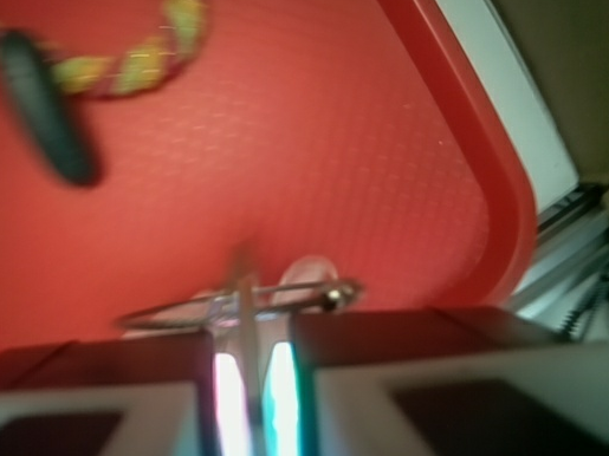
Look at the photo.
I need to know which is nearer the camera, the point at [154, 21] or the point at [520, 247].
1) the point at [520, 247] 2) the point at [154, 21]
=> 2
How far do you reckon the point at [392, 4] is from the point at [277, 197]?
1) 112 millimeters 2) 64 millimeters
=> 1
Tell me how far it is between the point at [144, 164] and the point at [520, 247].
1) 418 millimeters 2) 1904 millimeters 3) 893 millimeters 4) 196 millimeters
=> 4
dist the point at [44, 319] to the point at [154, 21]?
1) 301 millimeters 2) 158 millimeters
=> 2
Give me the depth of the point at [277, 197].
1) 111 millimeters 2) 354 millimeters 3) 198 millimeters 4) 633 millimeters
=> 3
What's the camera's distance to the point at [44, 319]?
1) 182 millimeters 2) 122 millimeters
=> 1
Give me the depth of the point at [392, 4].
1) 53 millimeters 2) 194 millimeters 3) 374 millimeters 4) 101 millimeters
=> 2
